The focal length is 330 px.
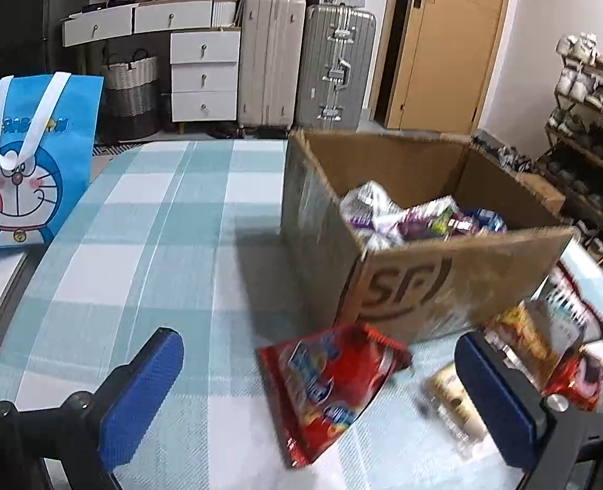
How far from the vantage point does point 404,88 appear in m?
2.50

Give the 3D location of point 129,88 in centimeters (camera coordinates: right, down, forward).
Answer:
(-122.4, -108.6, 187.7)

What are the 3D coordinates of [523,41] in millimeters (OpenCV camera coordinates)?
(1989, -1846, 2016)

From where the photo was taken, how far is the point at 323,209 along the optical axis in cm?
26.2

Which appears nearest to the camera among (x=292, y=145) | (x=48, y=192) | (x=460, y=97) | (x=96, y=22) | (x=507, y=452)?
(x=507, y=452)

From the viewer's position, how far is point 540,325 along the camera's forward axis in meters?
0.26

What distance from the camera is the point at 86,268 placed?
341 mm

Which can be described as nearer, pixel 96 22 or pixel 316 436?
pixel 316 436

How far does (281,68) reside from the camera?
196.9 centimetres

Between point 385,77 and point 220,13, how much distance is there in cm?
158.4

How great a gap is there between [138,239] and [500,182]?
1.551ft

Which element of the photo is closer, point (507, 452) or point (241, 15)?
point (507, 452)

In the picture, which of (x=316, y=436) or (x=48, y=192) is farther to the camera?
(x=48, y=192)

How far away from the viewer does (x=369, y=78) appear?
8.652 feet

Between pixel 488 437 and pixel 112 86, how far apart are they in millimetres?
2577

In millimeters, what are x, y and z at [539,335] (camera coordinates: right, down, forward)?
(242, 96, 260)

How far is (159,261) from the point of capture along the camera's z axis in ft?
1.21

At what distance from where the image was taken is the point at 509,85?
2.33m

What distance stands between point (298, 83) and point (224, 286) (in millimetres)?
2075

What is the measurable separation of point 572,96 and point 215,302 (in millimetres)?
2305

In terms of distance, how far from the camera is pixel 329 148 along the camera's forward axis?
36.9cm

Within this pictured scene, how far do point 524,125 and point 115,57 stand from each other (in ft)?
11.94

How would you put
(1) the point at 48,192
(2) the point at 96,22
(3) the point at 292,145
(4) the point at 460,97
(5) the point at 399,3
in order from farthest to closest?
(4) the point at 460,97 → (5) the point at 399,3 → (2) the point at 96,22 → (1) the point at 48,192 → (3) the point at 292,145
